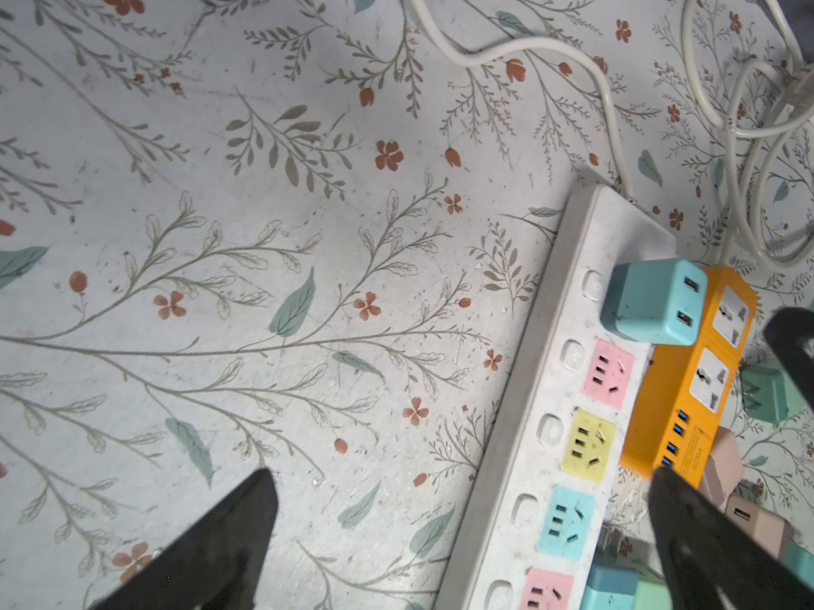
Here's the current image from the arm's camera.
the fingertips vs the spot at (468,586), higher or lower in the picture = higher
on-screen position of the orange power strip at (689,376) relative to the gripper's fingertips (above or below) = above
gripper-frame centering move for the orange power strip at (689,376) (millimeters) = right 161, then down 90
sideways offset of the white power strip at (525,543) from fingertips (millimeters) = right 36
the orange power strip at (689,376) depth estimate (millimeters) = 262
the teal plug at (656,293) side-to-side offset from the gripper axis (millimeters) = right 105
